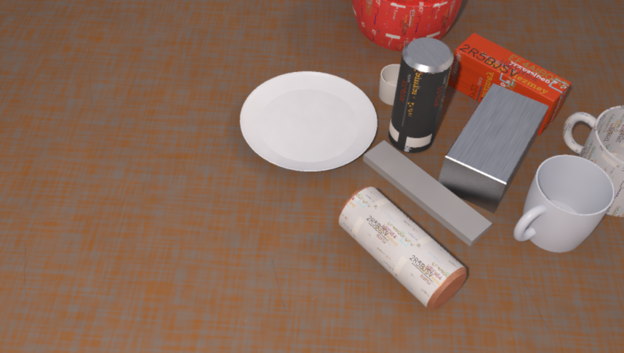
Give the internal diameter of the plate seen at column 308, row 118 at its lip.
15.9 cm.

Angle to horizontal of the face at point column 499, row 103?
0°.

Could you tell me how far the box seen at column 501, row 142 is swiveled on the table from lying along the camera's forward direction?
29°.

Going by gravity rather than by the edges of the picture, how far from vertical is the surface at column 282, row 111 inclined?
90°.

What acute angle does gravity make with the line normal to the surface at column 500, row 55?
0°.

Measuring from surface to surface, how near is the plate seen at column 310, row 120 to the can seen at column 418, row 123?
1.4 cm.

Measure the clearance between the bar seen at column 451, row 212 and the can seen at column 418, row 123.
0.6 cm.

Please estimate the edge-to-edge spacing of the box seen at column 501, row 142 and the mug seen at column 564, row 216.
2.2 cm.

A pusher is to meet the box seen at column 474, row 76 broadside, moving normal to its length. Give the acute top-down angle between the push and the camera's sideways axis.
52°.

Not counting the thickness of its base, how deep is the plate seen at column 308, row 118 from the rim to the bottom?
1.0 cm.

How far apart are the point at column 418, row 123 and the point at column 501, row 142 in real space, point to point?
9.1 cm.

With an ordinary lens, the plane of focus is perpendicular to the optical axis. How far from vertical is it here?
51°.

